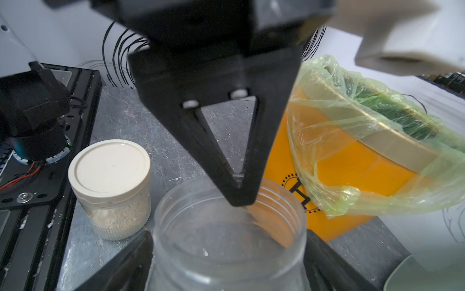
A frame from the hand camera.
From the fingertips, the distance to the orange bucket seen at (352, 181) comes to 7 in.
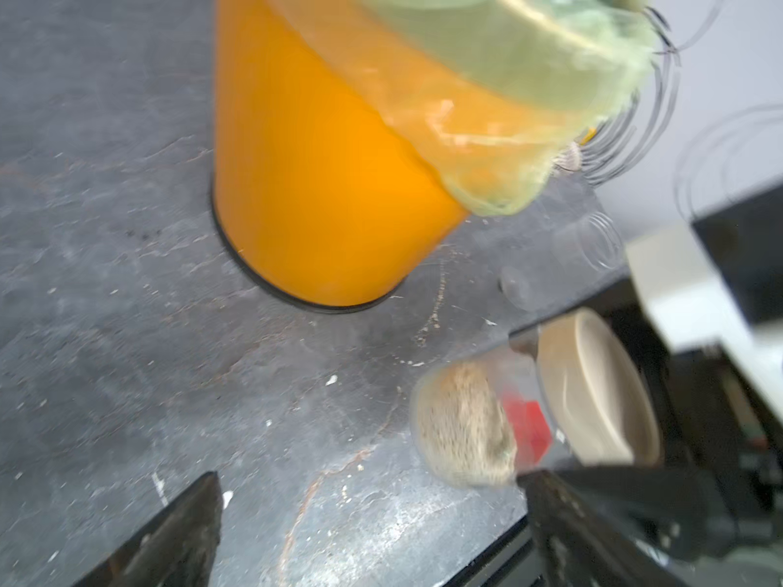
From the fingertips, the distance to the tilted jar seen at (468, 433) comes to 5 in.
